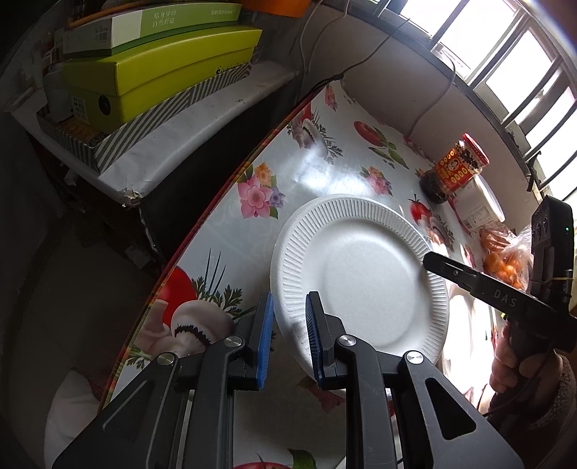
When point column 257, row 347 and point column 110, row 250 are compared by distance to the camera, the closer is point column 257, row 347.
The 3D distance between point column 414, row 78 and point column 374, row 133 comes to 20.5 centimeters.
Out of point column 414, row 78 and point column 344, row 368, closest to the camera is point column 344, row 368.
Measured from the camera, point column 374, row 133 is 36.5 centimeters away.
The camera is separated from point column 375, row 332 by 15.2 centimeters.
